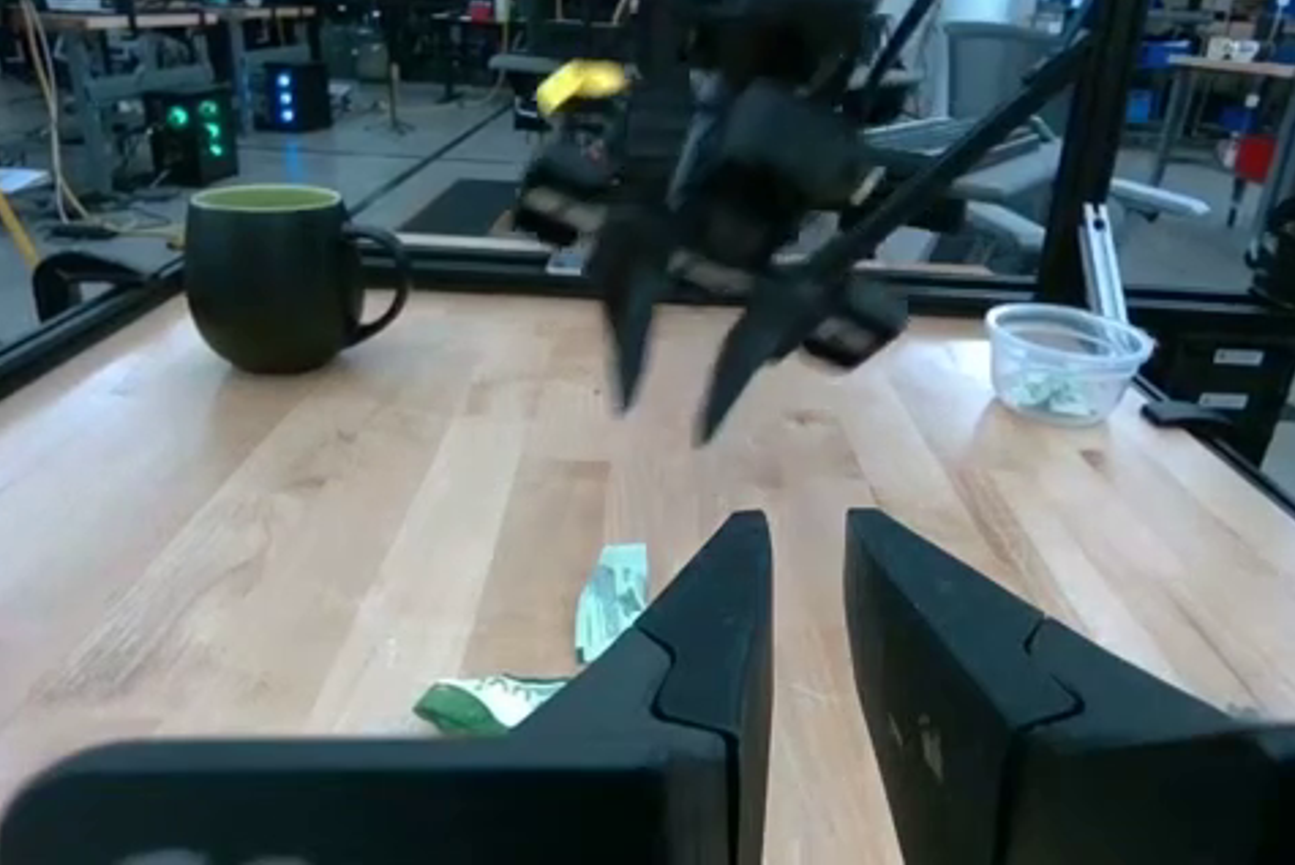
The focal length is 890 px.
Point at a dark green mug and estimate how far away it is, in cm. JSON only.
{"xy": [271, 238], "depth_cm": 51.5}
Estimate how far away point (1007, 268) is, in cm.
90.9
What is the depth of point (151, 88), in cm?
364.4
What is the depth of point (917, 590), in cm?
8.2
